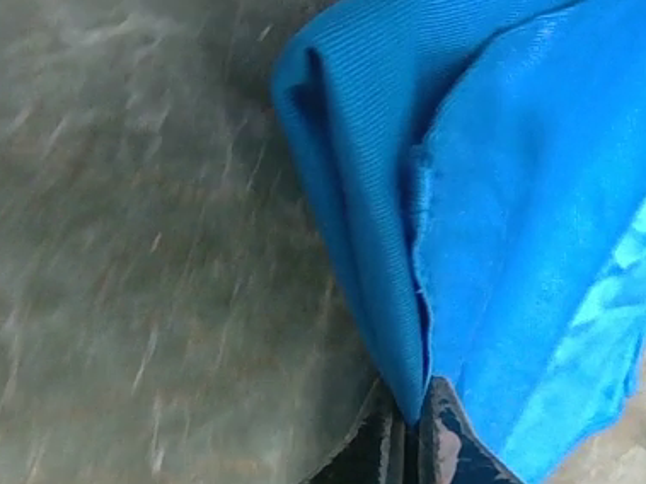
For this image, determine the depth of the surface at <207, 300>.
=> 141 mm
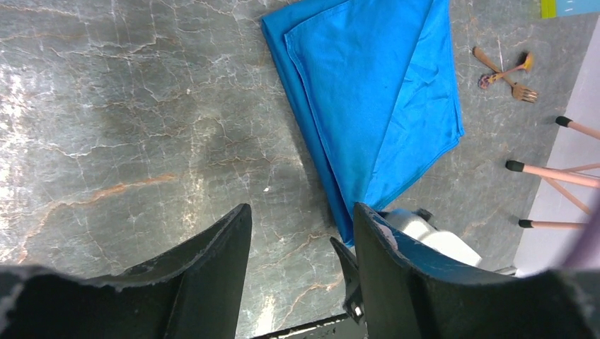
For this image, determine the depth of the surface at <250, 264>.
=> 288 mm
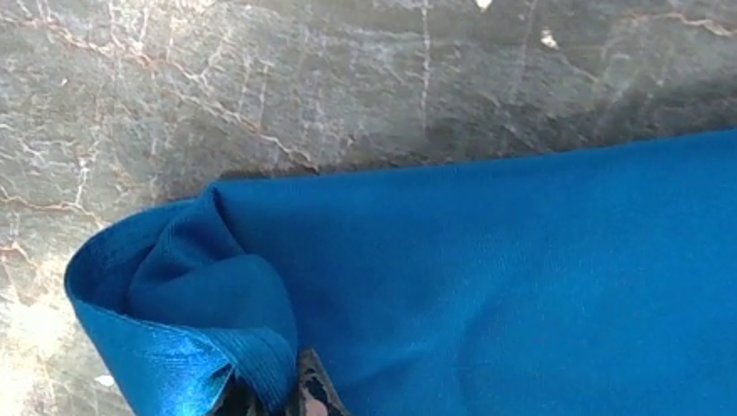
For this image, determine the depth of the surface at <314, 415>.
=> 103 mm
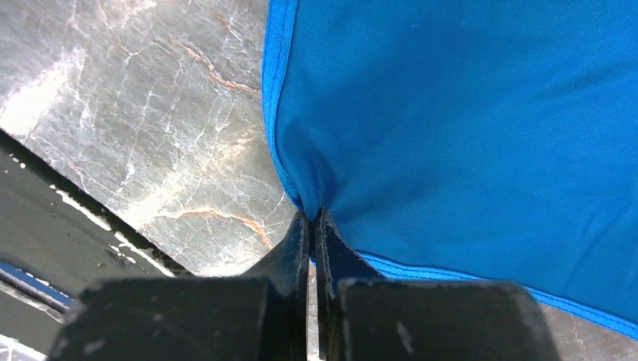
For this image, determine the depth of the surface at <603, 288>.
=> 178 mm
